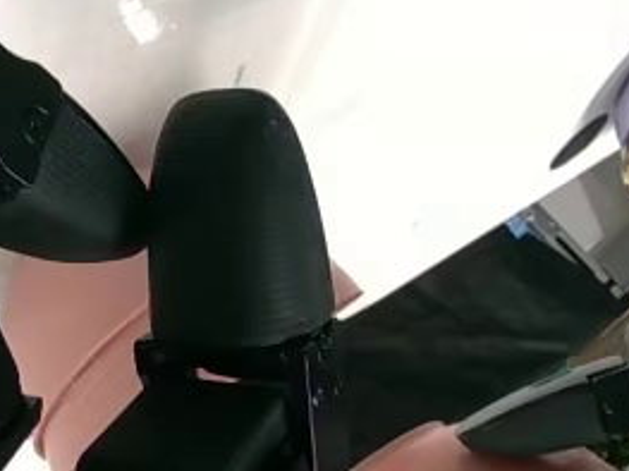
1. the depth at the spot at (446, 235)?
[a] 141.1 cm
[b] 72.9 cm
[b]
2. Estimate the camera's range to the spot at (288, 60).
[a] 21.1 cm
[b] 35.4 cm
[b]
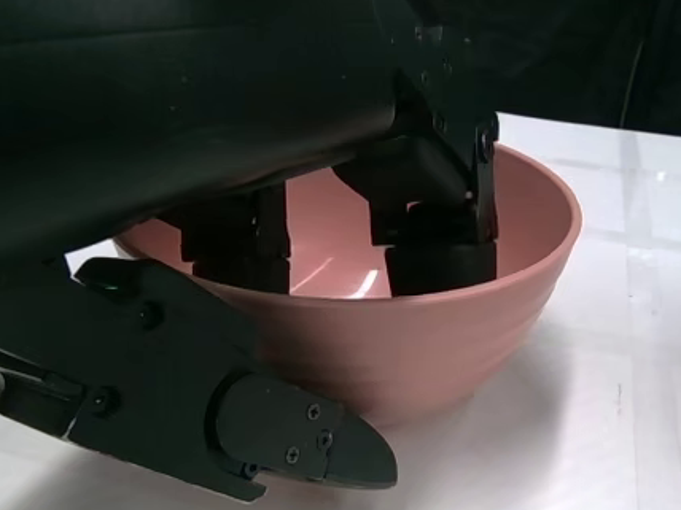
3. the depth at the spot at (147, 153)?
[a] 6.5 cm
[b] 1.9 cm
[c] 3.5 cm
[a]
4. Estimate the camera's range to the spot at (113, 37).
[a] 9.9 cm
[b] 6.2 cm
[b]
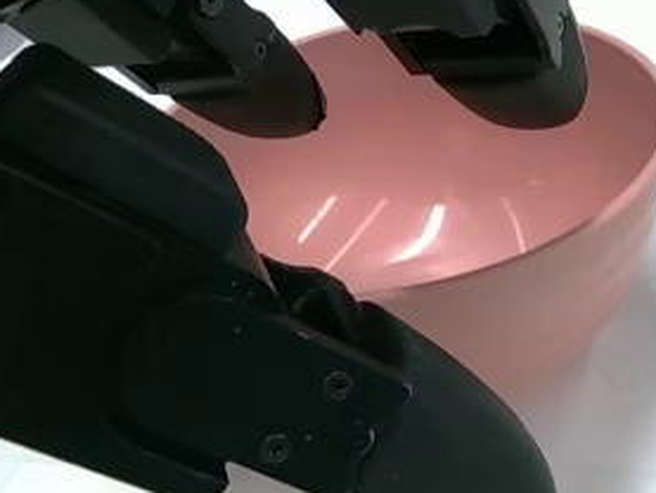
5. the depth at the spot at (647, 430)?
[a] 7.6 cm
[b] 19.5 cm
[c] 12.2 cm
[b]
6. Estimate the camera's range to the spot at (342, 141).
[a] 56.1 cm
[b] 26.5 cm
[b]
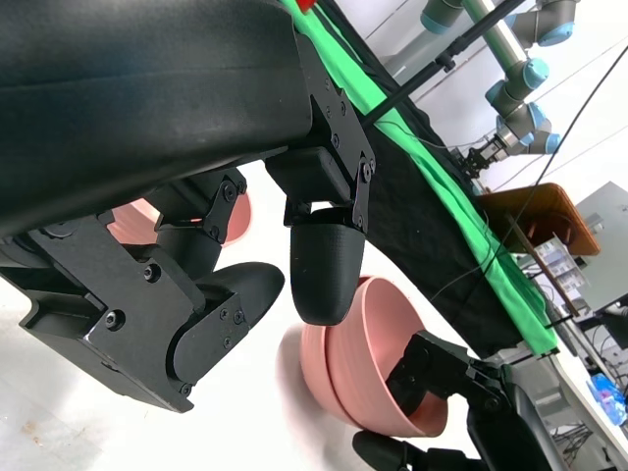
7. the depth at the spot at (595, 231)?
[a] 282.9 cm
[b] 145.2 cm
[b]
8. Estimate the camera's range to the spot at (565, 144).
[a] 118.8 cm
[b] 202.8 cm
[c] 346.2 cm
[b]
